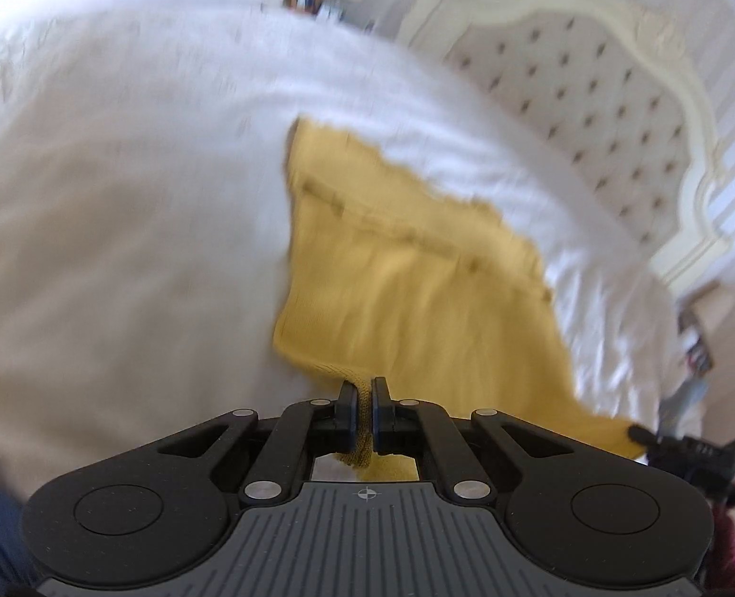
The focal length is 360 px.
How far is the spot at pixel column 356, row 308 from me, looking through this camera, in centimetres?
28 centimetres
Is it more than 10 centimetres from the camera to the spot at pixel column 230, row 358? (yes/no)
yes
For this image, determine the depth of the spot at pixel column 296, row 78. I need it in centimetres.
48 centimetres
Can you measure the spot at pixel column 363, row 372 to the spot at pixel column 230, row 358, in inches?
4 inches
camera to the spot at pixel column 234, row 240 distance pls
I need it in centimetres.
26 centimetres
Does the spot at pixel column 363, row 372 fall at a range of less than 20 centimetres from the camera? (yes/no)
no
